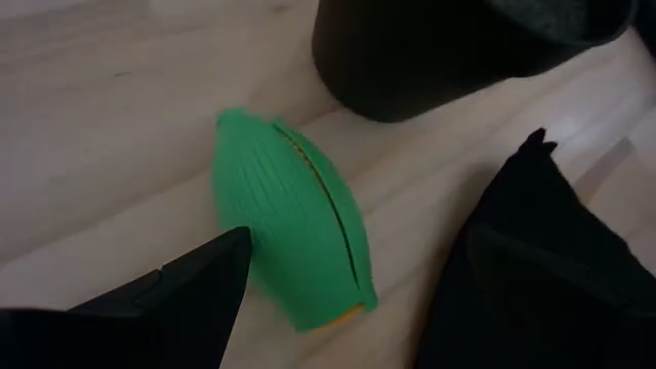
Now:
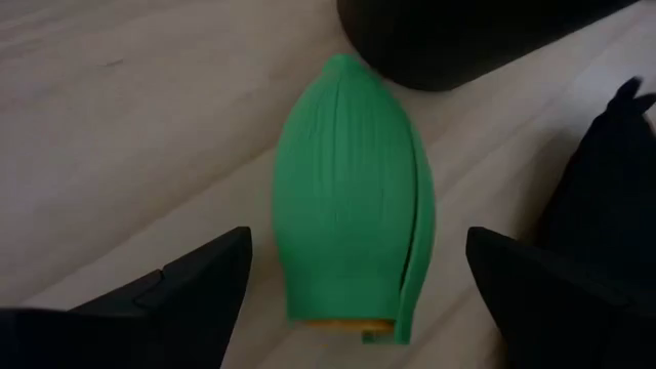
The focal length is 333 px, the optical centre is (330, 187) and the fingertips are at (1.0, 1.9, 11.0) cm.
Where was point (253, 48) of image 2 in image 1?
[238, 73]
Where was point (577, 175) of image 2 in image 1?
[486, 202]
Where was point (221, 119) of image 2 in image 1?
[204, 127]
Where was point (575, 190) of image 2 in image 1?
[484, 214]
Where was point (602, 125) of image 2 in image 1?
[513, 163]
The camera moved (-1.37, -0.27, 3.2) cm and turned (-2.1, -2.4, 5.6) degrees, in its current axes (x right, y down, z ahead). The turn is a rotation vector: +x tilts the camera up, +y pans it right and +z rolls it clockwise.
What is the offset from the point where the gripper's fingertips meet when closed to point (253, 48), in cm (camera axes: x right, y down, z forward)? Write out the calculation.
Match in image 1: (238, 73)
Lens distortion: small
With the camera's turn undone = (238, 73) rotated by (2.1, 2.4, -5.6) degrees = (241, 70)
Disparity in y = 70 − 48 = 22 px
Pixels from centre = 70 − 187 = -117 px
Depth = (focal length × move down − pixels from centre × move ahead) / disparity = (333 × (-0.27) − (-117) × 3.2) / 22 = (-89.91 − (-374.4)) / 22 = 284.49 / 22 = 12.9 cm
Right of the camera = (x − centre x) × depth / focal length = (253 − 330) × 12.9 / 333 = -3.0 cm
Down from the camera = (y − centre y) × depth / focal length = (48 − 187) × 12.9 / 333 = -5.4 cm
From the fingertips = (right, down, depth) − fingertips = (-3.0, -5.4, 12.9) − (1.0, 1.9, 11.0) = (-4.0, -7.3, 1.9) cm
Would the fingertips close on that exact spot? no
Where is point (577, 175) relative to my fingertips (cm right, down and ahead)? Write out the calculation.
Match in image 1: (486, 202)
Lens distortion: small
With the camera's turn undone = (486, 202) rotated by (2.1, 2.4, -5.6) degrees = (503, 174)
Disparity in x = 503 − 577 = -74 px
Pixels from centre = 503 − 330 = 173 px
Depth = (focal length × move right − pixels from centre × move ahead) / disparity = (333 × (-1.37) − 173 × 3.2) / (-74) = (-456.21 − 553.6) / (-74) = -1009.81 / (-74) = 13.6 cm
Right of the camera = (x − centre x) × depth / focal length = (577 − 330) × 13.6 / 333 = 10.1 cm
Down from the camera = (y − centre y) × depth / focal length = (175 − 187) × 13.6 / 333 = -0.5 cm
From the fingertips = (right, down, depth) − fingertips = (10.1, -0.5, 13.6) − (1.0, 1.9, 11.0) = (9.1, -2.4, 2.6) cm
Would the fingertips close on that exact spot? no
